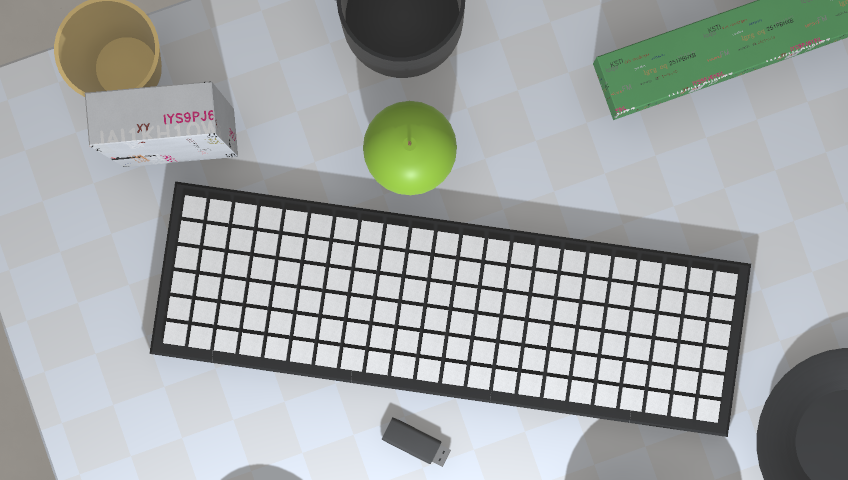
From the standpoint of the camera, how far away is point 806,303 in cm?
164.8

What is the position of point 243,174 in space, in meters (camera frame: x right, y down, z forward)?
(-0.136, -0.049, 1.654)

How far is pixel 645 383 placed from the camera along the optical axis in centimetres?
163.1

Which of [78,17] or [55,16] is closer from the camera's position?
[78,17]

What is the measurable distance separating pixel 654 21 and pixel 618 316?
22.5 cm

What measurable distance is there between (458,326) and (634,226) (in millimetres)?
153

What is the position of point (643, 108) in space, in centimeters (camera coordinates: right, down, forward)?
(16.4, -9.8, 164.3)

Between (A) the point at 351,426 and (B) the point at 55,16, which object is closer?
(A) the point at 351,426

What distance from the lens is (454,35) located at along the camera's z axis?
1.578 meters

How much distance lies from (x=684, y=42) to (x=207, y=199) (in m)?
0.372

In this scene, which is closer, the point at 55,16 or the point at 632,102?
the point at 632,102

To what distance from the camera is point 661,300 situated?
1631mm

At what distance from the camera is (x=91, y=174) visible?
165.4 centimetres

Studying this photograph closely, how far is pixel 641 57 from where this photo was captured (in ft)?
5.306

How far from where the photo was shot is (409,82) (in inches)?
65.24

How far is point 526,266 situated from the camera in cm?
163.6

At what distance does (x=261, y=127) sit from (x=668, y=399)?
1.201ft

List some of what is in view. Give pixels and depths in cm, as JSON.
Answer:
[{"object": "keyboard", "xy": [451, 309], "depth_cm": 163.4}, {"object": "plug", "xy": [415, 442], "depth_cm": 163.4}]
